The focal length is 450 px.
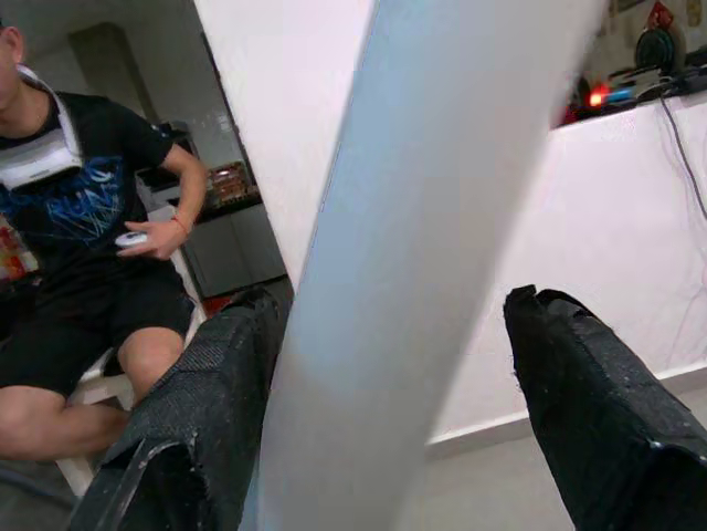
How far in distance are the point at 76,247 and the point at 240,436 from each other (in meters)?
1.141

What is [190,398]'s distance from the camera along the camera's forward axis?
0.213 ft

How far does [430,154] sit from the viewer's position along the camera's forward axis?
2.46 inches

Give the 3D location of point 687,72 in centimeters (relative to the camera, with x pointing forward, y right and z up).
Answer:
(100.7, 75.8, 43.1)

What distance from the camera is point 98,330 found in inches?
41.81

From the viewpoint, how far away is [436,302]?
0.066 metres

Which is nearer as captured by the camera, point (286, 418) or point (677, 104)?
point (286, 418)

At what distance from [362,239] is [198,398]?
0.034 meters

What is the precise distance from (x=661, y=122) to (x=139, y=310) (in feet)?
4.301

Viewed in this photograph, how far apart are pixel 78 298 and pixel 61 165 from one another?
12.17 inches

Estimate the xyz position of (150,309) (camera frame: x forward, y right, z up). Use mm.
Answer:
(1047, -481, -111)

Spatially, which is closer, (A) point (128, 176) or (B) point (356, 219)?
(B) point (356, 219)

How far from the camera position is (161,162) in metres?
1.083

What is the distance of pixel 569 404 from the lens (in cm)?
7.2

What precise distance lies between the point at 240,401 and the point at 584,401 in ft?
0.181

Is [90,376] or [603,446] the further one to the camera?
[90,376]

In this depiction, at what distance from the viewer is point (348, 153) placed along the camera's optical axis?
6.9cm

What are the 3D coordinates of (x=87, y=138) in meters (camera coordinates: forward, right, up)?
(0.979, -0.591, 0.273)

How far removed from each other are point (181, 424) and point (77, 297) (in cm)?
117.1

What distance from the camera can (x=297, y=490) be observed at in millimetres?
80

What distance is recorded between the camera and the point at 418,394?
2.81 inches
